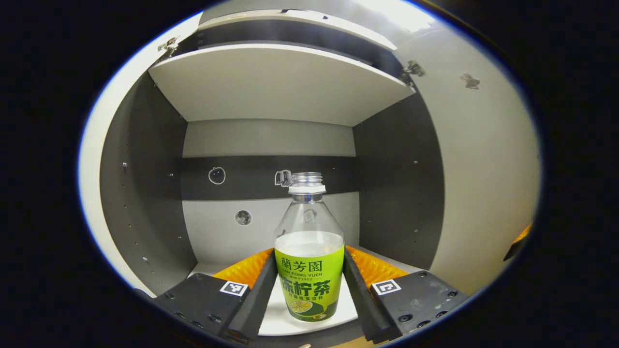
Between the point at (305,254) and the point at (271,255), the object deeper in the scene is the point at (271,255).
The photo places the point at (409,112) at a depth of 10.2 in.
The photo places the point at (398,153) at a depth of 12.2 in.
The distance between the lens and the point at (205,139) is 12.7 in.
